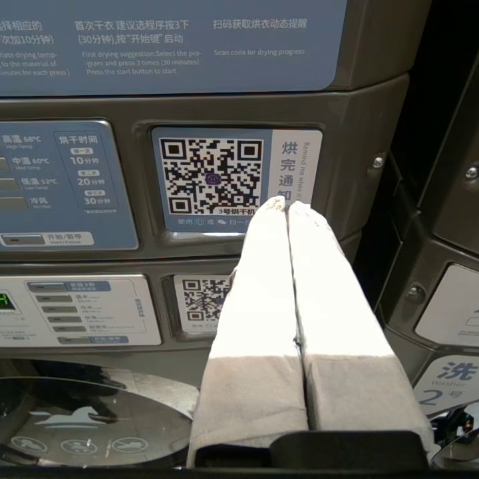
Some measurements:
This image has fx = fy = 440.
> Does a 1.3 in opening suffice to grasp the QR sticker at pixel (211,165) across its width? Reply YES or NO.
NO
